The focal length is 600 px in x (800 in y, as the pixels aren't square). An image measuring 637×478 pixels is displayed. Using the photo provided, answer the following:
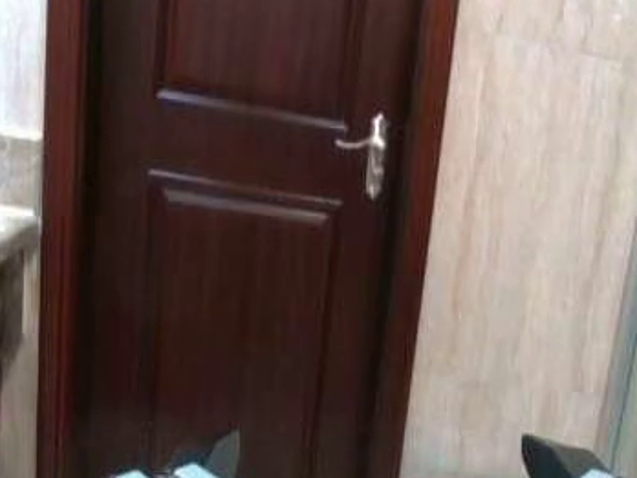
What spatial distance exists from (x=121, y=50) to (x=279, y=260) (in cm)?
48.6

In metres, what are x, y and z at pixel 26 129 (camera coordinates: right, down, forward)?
(-0.582, -0.165, 1.219)

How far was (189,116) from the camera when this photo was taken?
4.380ft

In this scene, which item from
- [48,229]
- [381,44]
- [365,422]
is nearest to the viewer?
[48,229]

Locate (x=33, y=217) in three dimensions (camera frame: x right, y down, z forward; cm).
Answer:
(-57.3, -3.3, 122.7)

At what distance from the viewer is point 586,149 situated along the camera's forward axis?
1317mm

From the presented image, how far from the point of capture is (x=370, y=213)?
1.390 m

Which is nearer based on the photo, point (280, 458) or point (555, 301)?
point (555, 301)

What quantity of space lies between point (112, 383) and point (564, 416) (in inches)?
42.43

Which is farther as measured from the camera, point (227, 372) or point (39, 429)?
point (227, 372)

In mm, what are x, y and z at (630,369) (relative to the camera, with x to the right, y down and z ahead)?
(741, 231, 1353)

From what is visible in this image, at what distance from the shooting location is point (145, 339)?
1.395 m

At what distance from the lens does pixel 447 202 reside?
130.7 cm

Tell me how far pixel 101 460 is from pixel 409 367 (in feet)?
2.452

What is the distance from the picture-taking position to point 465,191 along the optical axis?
4.289ft

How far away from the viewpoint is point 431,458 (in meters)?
1.375

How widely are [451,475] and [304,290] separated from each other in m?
0.480

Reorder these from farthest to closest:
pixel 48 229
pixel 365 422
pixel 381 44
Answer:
pixel 365 422 > pixel 381 44 > pixel 48 229

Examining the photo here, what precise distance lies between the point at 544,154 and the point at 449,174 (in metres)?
0.224

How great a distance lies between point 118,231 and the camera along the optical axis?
1354 mm

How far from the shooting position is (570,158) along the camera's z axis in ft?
4.319

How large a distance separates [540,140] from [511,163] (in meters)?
0.078

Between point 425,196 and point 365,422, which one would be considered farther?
point 365,422
